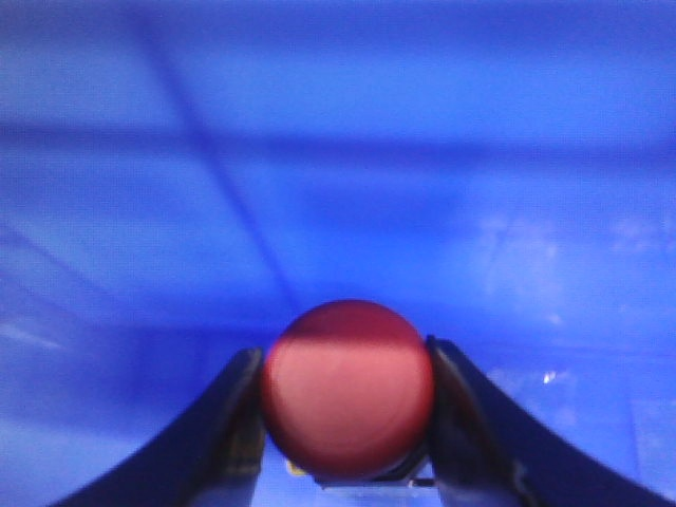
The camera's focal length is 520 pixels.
<question>How much jaw opening does the red button require?
A) 0.034m
B) 0.058m
C) 0.020m
D) 0.012m</question>
<answer>A</answer>
